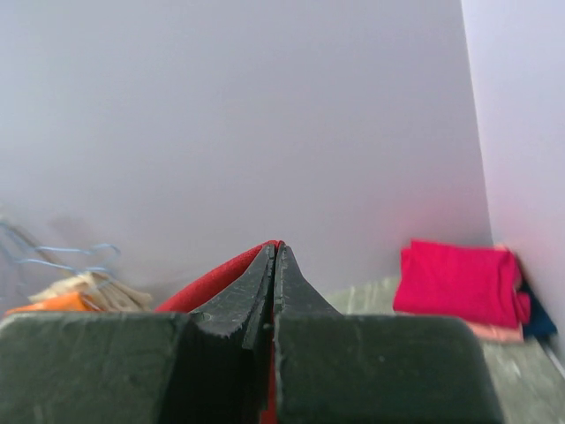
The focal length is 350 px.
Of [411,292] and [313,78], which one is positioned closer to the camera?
[313,78]

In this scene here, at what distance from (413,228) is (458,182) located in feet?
0.49

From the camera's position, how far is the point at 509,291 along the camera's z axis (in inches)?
25.65

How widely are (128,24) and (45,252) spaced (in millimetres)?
565

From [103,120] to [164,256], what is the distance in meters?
0.37

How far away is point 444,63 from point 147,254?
0.81 metres

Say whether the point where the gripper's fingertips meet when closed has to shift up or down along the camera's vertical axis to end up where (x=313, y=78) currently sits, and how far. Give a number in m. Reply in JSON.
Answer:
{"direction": "up", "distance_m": 0.270}

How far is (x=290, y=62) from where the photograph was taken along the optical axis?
2.111 ft

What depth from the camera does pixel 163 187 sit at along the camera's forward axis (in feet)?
2.63

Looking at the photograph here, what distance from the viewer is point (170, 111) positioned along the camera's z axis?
2.302ft

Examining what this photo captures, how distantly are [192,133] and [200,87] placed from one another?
0.10 m

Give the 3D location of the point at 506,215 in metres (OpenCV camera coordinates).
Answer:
(0.448, 0.011, 0.712)

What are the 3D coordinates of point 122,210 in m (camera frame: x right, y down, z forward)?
(-0.407, 0.001, 0.839)

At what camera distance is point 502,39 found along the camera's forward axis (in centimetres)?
50.4

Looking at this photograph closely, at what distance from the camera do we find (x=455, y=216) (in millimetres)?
819

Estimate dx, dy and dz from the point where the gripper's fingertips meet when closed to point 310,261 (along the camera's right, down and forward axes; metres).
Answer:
(0.059, 0.113, 0.756)

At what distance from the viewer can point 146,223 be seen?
85.7cm

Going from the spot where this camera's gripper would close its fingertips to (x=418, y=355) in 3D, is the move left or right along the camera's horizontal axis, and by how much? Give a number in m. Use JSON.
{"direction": "right", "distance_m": 0.017}

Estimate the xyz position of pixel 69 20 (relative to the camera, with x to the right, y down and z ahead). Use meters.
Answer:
(-0.391, -0.336, 0.608)

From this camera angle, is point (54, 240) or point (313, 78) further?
point (54, 240)

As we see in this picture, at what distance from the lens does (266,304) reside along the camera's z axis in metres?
0.09

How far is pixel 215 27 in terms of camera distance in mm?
613

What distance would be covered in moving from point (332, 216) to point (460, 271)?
0.30 meters

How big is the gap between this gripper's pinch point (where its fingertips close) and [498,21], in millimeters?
555

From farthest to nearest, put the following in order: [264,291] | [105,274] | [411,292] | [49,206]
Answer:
1. [105,274]
2. [49,206]
3. [411,292]
4. [264,291]

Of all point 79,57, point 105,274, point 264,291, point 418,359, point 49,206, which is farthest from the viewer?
point 105,274

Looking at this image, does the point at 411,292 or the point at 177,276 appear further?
the point at 177,276
